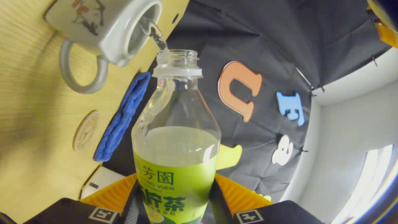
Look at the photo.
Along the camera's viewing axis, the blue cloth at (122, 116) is 46.2 centimeters out.
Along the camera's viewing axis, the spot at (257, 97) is 97.7 centimeters out.
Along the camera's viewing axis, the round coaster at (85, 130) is 25.2 centimeters out.
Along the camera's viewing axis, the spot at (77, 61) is 12.7 centimeters out.
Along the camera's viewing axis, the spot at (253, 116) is 95.4 centimeters out.
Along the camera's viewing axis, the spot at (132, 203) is 8.2 centimeters out.
